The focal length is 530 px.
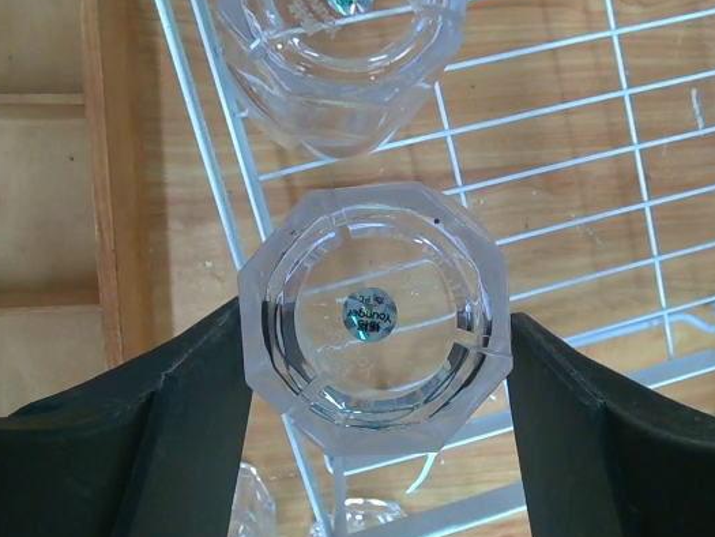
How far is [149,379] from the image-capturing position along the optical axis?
9.2 cm

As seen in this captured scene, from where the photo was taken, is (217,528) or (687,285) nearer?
(217,528)

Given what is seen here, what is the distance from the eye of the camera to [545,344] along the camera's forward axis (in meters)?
0.115

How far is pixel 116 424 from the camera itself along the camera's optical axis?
0.235 ft

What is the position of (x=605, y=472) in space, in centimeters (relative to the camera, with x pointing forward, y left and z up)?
(7.9, -3.8, -3.1)

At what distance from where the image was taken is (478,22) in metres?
0.264

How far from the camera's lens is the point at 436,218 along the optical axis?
12.1 cm

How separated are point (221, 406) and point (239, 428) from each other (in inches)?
0.66

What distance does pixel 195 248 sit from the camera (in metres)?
0.270

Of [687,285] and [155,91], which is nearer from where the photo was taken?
[155,91]

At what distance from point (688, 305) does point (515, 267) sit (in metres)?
0.106

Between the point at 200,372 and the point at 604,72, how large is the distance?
0.265 meters

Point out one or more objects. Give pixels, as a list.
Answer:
- clear tumbler (373, 318)

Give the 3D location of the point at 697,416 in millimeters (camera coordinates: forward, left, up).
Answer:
(78, -52, -22)

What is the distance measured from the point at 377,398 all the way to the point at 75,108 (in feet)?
0.626

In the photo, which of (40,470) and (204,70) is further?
(204,70)

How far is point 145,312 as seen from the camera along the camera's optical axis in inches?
10.23

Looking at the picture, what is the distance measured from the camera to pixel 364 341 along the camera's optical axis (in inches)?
4.92
